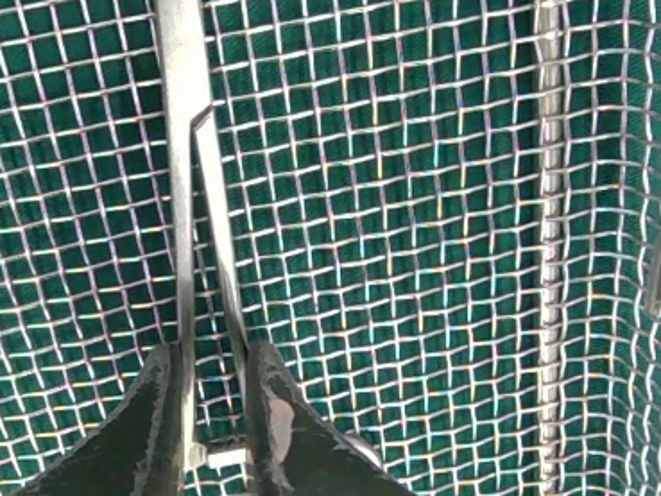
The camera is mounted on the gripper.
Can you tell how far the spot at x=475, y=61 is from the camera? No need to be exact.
5 inches
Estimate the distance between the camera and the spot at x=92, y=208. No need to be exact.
5 inches
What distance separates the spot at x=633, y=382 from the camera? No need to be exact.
7 inches
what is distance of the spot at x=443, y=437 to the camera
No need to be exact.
7 inches
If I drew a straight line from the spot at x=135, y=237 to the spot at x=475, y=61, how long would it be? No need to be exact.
3 inches
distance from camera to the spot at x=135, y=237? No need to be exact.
5 inches
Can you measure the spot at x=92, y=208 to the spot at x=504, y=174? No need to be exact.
3 inches
